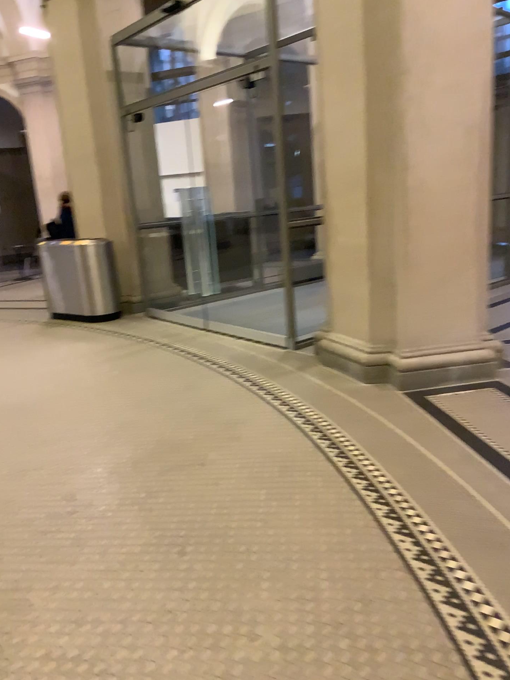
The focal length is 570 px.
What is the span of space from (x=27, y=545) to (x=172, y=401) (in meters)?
1.72

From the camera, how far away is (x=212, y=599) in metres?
2.06

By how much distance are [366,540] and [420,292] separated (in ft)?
6.91

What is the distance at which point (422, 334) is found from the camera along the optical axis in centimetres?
405

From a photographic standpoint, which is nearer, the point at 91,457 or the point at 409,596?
the point at 409,596

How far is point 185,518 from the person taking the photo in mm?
2584

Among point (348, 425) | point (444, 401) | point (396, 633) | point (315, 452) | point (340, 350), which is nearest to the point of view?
point (396, 633)

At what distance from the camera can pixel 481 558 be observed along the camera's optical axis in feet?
7.13

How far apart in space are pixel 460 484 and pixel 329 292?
208 cm

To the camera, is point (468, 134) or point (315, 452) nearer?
point (315, 452)

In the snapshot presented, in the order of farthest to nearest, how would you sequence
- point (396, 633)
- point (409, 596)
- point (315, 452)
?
point (315, 452)
point (409, 596)
point (396, 633)

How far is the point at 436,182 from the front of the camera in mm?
3773

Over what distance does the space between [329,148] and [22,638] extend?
11.5 feet

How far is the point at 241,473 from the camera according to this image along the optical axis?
2972 mm

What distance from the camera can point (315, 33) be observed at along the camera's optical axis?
402 centimetres

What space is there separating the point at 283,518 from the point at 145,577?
0.66 m

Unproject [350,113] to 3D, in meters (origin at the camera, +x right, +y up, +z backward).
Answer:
(0.65, 1.54, -3.84)

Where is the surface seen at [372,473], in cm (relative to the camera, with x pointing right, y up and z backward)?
(59, -67, -287)

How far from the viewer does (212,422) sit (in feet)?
12.0

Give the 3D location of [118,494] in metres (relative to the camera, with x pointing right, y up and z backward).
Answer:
(-0.68, -0.77, -2.83)

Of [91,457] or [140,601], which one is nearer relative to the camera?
[140,601]

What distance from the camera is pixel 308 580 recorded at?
212 centimetres

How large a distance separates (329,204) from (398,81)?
3.18 feet
